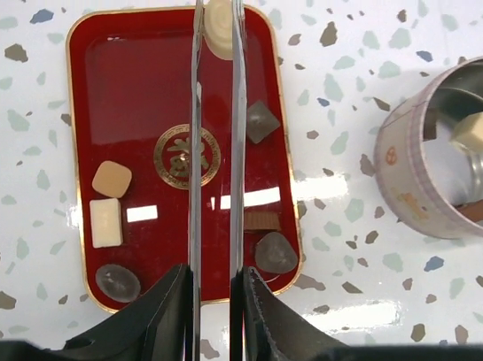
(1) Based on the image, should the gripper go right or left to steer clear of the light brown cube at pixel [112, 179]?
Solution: Right
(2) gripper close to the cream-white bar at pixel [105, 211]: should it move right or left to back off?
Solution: Right
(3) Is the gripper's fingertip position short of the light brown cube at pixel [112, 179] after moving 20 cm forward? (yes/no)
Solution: No
